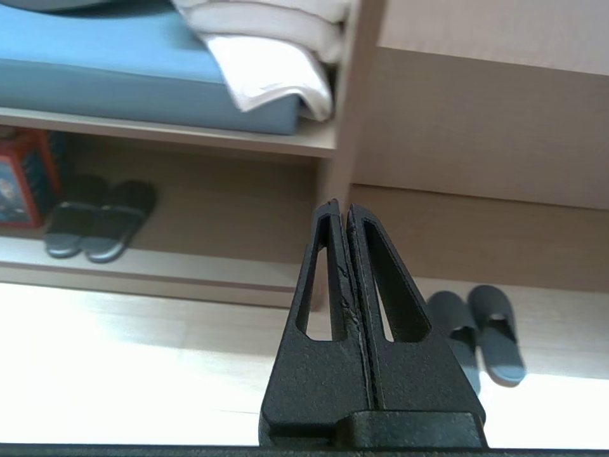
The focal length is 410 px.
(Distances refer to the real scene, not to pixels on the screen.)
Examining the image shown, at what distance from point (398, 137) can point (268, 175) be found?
1.333ft

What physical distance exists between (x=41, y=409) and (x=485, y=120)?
1.26 m

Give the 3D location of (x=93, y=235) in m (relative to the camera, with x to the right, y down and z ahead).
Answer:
(-0.470, 0.016, 0.923)

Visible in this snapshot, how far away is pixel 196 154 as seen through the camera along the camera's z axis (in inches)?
48.63

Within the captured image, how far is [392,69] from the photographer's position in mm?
1099

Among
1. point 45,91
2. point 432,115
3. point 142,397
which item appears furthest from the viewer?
point 432,115

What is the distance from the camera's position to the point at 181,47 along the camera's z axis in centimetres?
69.4

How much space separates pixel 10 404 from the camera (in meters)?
0.74

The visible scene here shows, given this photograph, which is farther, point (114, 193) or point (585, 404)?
point (114, 193)

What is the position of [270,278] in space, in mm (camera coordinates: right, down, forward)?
(-75, 112, 919)

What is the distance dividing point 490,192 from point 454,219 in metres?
0.19

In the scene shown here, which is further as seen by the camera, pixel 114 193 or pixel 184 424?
pixel 114 193

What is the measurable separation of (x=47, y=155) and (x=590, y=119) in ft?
4.74

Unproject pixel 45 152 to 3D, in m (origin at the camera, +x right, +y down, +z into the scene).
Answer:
(-0.603, -0.177, 0.965)

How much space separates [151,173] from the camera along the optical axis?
3.777 feet

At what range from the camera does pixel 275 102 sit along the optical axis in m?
0.66

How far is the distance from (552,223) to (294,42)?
103.0cm

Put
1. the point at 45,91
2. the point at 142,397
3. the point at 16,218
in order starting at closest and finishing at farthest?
the point at 45,91 < the point at 142,397 < the point at 16,218

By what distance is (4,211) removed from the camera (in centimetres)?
92.6

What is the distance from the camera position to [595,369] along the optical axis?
35.42 inches

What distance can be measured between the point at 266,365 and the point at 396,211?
65.3cm

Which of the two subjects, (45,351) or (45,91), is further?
(45,351)

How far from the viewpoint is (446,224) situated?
4.028 feet
